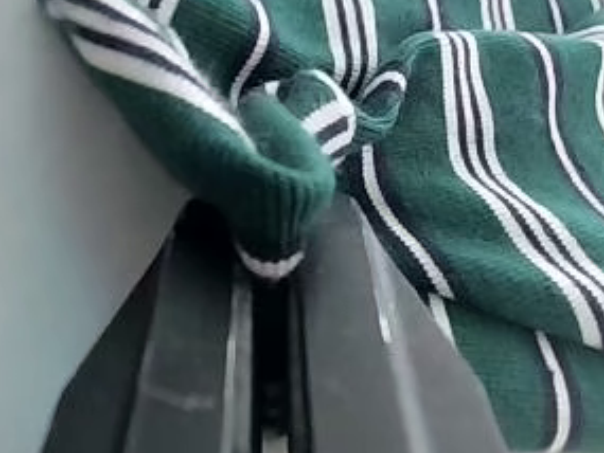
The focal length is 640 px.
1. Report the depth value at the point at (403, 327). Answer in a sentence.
From the viewpoint of this photo, the point at (403, 327) is 6.6 centimeters away.
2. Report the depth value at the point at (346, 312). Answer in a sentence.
From the viewpoint of this photo, the point at (346, 312) is 6.6 centimeters away.
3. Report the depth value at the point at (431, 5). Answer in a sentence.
From the viewpoint of this photo, the point at (431, 5) is 13.2 centimeters away.
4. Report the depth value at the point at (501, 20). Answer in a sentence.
From the viewpoint of this photo, the point at (501, 20) is 14.2 centimeters away.
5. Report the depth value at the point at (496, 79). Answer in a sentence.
From the viewpoint of this photo, the point at (496, 79) is 11.8 centimeters away.
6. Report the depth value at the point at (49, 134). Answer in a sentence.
From the viewpoint of this photo, the point at (49, 134) is 8.6 centimeters away.
